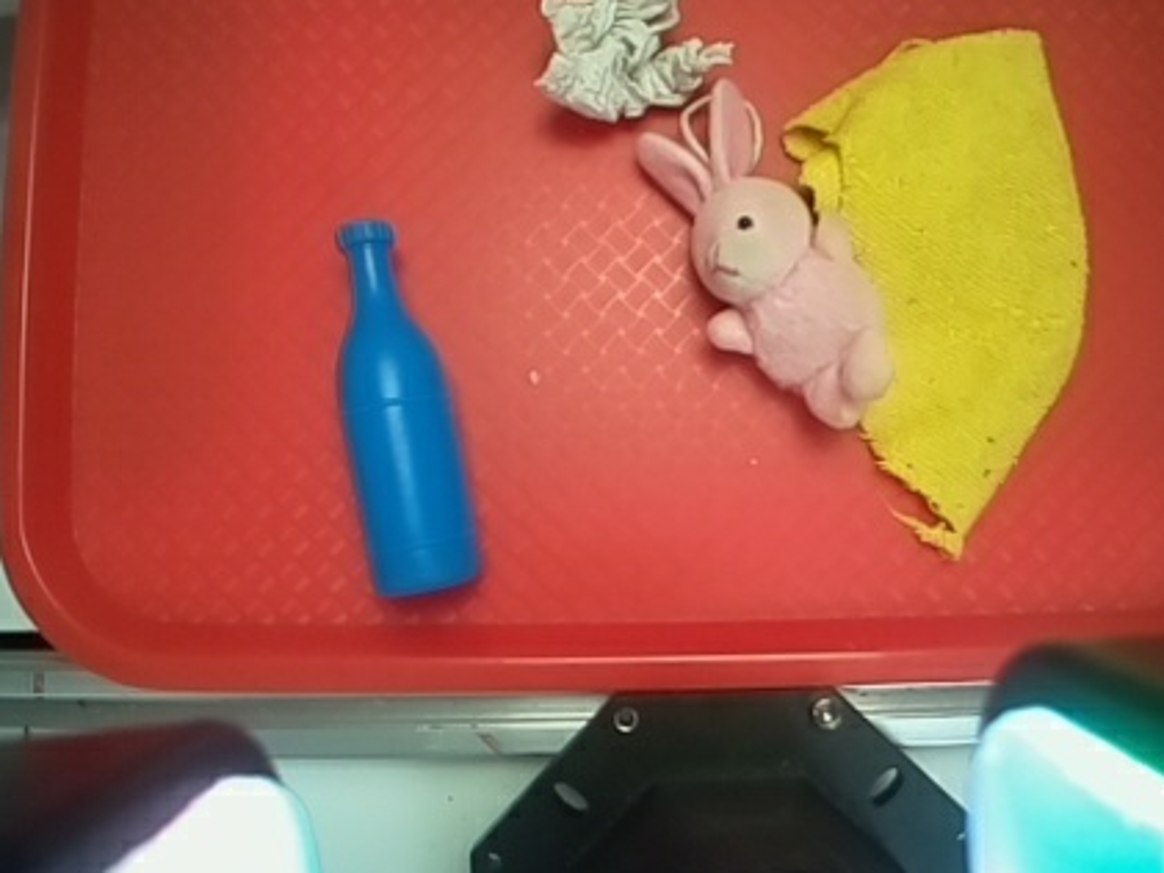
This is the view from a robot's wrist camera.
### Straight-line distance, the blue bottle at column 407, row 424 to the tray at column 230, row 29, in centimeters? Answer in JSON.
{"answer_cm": 15.0}

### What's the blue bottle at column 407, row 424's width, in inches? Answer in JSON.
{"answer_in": 1.2}

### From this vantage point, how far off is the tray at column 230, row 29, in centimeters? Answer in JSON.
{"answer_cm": 28.8}

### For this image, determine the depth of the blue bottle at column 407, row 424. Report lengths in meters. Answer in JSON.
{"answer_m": 0.258}

